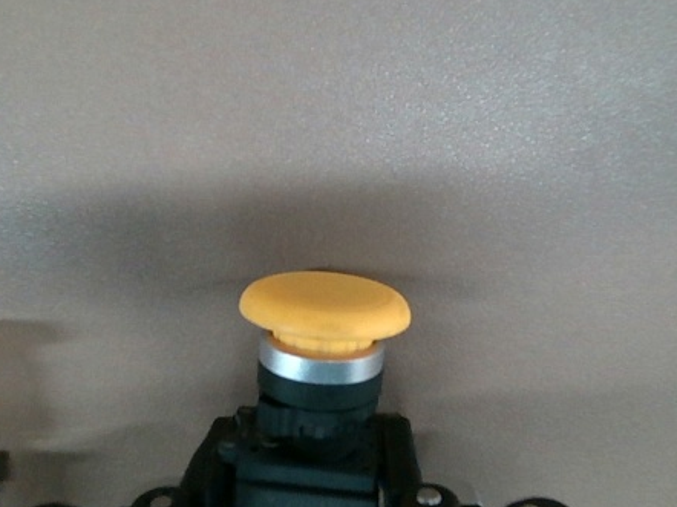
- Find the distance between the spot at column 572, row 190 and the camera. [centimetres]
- about 14.9 cm
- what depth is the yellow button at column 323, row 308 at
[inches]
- about 5.3 in
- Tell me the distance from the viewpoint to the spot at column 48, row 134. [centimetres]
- about 15.4 cm
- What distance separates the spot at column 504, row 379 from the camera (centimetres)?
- about 15.7 cm
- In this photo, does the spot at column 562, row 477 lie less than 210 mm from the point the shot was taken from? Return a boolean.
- true
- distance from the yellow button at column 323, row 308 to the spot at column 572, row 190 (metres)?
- about 0.070 m
